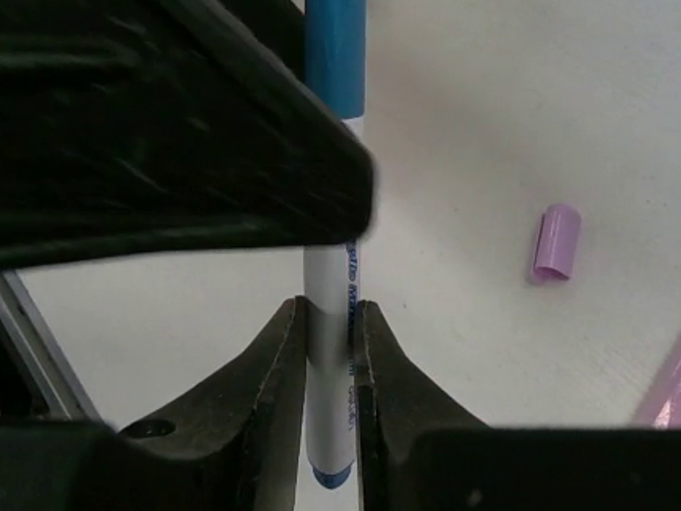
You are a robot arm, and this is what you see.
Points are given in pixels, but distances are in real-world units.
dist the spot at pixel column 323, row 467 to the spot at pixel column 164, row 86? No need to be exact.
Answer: 11 centimeters
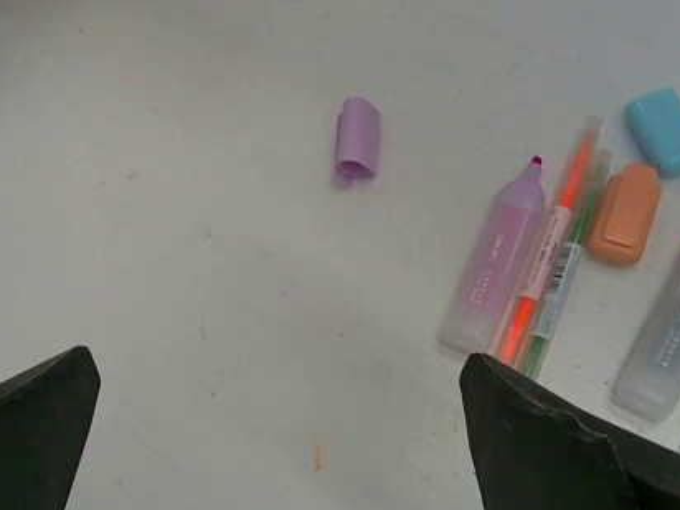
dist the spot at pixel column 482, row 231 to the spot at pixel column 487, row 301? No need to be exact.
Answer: 4 centimeters
